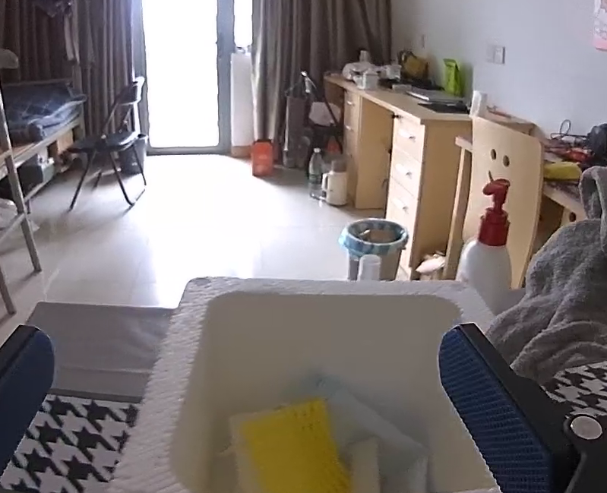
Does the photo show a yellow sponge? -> yep
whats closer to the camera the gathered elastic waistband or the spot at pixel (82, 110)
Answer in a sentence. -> This image doesn't seem to have a gathered elastic waistband in it.
